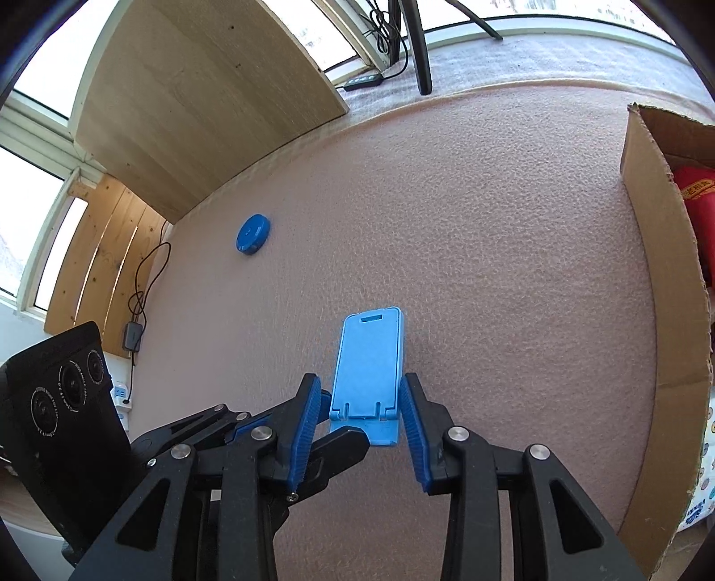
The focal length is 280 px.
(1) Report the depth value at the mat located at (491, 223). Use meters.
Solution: About 0.16 m
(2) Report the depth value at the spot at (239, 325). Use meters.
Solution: About 0.27 m
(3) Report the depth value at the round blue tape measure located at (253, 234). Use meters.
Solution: About 0.29 m
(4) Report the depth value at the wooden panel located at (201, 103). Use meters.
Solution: About 0.28 m
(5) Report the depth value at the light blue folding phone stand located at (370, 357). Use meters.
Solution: About 0.14 m
